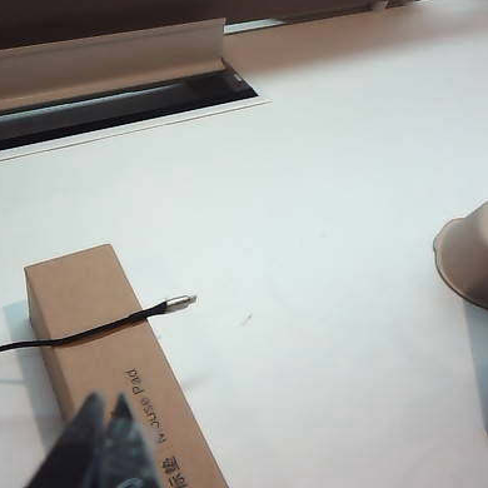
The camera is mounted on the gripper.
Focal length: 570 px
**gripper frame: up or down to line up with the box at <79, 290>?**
It's down in the gripper's frame.

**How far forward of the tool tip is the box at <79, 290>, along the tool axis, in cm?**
About 24.6cm, forward only.

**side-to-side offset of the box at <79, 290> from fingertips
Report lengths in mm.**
Should be 52mm left.

